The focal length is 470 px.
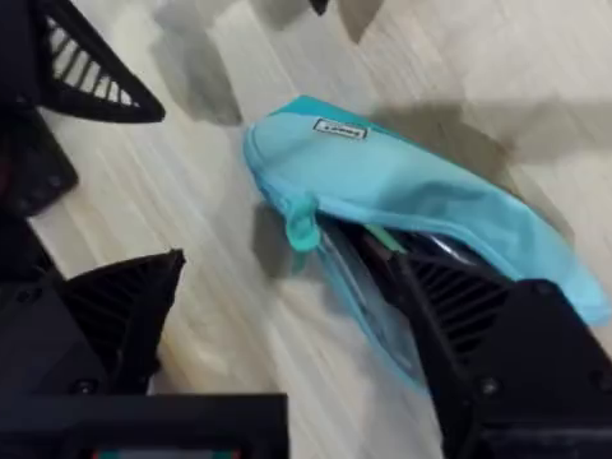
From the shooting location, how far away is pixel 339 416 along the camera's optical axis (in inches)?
15.09

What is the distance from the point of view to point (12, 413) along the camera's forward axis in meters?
0.098

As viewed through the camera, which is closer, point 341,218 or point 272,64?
point 341,218

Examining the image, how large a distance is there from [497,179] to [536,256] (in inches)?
3.08

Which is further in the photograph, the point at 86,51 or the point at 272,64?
the point at 272,64

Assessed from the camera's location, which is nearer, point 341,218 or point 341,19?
point 341,218

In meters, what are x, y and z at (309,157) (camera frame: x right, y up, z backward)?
(0.002, 0.041, -0.267)

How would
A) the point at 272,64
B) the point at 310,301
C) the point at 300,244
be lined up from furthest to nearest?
the point at 310,301, the point at 272,64, the point at 300,244

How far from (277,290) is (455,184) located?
171 mm

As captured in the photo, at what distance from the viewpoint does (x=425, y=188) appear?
253mm

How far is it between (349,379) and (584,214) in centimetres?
20.4

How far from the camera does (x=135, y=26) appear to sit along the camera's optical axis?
0.346 m

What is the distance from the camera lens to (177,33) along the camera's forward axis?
1.115 ft

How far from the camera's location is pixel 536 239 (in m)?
0.255

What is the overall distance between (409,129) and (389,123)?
0.047 ft

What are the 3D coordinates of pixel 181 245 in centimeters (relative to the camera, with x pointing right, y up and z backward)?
(-10.2, -1.3, -37.9)

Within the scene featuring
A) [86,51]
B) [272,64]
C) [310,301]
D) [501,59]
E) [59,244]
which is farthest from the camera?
[59,244]

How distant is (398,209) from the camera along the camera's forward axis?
0.819 feet

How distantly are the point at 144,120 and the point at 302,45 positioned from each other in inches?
5.41

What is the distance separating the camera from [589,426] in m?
0.103

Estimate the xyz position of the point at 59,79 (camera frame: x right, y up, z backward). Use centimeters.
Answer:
(-11.4, 6.9, -20.9)

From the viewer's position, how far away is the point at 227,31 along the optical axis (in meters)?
0.332
